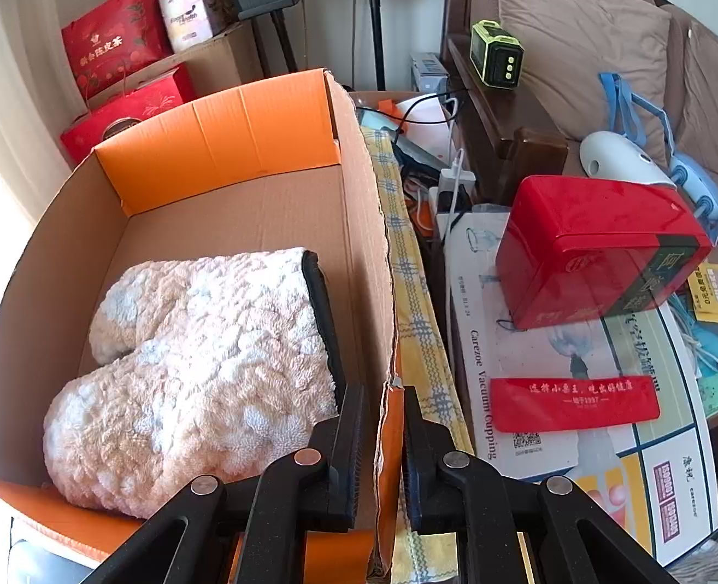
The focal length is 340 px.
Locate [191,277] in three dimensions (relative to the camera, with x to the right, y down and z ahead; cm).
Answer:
(-10.2, -1.0, 18.7)

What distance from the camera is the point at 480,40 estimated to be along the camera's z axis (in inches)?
15.79

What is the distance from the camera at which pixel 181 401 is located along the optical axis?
0.127 m

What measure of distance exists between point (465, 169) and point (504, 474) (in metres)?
0.455

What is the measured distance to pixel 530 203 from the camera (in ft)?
0.706

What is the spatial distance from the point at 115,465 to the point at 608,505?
0.333 metres

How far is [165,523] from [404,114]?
73.4 cm

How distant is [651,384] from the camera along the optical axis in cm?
21.8

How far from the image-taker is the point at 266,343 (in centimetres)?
14.2

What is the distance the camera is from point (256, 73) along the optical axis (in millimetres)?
701

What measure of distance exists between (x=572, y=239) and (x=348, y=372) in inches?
6.49

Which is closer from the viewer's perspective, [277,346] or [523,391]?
[277,346]

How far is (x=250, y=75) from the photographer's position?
0.645 meters

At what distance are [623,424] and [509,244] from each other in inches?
7.61

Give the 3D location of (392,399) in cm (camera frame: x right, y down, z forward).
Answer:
(0.9, 2.8, 8.6)

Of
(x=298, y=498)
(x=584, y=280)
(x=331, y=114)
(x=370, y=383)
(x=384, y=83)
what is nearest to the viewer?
(x=298, y=498)

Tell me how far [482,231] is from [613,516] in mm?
309

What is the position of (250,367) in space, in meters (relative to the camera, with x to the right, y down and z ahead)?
(-0.046, 0.031, 0.134)

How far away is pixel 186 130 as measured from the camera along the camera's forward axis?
23.7 centimetres

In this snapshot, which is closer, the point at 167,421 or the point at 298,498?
the point at 298,498

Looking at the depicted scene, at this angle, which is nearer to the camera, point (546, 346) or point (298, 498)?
point (298, 498)

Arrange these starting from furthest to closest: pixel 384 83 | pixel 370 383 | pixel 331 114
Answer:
pixel 384 83 > pixel 331 114 > pixel 370 383

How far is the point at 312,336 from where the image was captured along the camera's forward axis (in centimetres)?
14.3
